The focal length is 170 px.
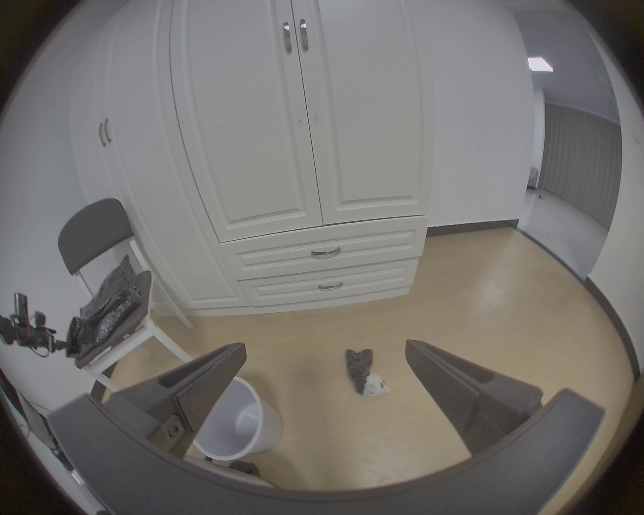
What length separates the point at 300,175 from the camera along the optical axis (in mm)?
499

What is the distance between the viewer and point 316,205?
1.828 feet

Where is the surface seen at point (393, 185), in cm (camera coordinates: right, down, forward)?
(23.7, -24.1, 52.6)

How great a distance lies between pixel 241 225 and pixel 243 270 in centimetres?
19.9

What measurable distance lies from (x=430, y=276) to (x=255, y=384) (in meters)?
1.06

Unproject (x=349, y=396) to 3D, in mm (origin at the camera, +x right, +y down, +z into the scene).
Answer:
(98, 484, 508)

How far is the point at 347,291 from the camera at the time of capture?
78.8 centimetres

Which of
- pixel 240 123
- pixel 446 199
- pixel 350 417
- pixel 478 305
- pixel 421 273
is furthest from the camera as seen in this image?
pixel 446 199

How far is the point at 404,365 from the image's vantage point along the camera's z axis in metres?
0.56

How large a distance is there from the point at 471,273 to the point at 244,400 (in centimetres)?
133.3

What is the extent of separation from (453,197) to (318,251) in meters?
1.21

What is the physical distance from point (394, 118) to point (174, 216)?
0.82 meters

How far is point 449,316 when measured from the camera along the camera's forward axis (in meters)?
0.69

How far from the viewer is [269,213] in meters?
0.56

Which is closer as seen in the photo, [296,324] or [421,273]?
[296,324]

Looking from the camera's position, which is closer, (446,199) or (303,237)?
(303,237)

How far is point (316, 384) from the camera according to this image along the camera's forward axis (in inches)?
22.01

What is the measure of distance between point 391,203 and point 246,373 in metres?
0.87

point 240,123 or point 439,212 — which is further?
point 439,212

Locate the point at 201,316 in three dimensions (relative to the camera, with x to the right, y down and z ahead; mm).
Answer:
(-716, 349, 879)

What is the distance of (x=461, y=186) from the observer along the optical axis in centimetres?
104.7

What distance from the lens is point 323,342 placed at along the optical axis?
0.70 metres

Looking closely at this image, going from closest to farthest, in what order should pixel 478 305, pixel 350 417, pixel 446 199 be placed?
pixel 350 417
pixel 478 305
pixel 446 199
